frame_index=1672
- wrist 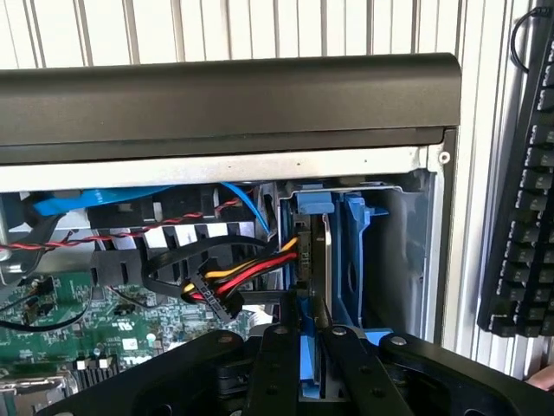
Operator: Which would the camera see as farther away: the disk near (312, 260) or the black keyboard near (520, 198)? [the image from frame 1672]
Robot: When the disk near (312, 260) and the black keyboard near (520, 198) are compared by camera distance, the farther is the black keyboard.
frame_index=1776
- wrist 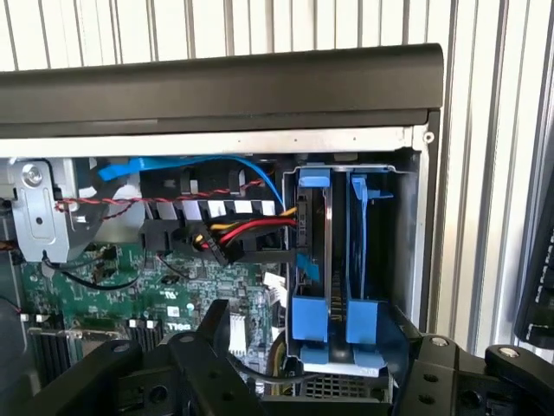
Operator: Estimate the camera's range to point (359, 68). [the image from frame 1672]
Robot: The z-distance from the camera to point (359, 68) is 13.7 cm.
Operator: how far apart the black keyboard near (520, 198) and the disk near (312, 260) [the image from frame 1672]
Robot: Measured in 3D, the distance from the black keyboard near (520, 198) to the disk near (312, 260) is 24.3 cm.
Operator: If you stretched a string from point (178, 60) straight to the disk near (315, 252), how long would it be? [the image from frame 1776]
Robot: From point (178, 60) to the disk near (315, 252) it is 12.7 cm.
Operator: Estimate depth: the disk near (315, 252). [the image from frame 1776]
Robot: Looking through the camera, the disk near (315, 252) is about 19.7 cm away.
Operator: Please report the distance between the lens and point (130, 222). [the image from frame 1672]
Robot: Point (130, 222) appears at a camera distance of 21.3 cm.
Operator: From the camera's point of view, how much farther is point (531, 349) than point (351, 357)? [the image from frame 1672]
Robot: The range offset of point (531, 349) beyond point (351, 357) is 27.8 cm.
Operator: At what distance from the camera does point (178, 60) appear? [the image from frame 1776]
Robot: The distance from the camera to point (178, 60) is 17.6 cm.
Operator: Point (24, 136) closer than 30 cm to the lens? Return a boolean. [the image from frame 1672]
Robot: True
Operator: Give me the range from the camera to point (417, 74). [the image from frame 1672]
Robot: The range from the camera to point (417, 74) is 13.6 cm.
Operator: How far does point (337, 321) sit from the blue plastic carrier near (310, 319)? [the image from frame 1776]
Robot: Going straight from the blue plastic carrier near (310, 319) to point (337, 321) covers 2.3 cm.
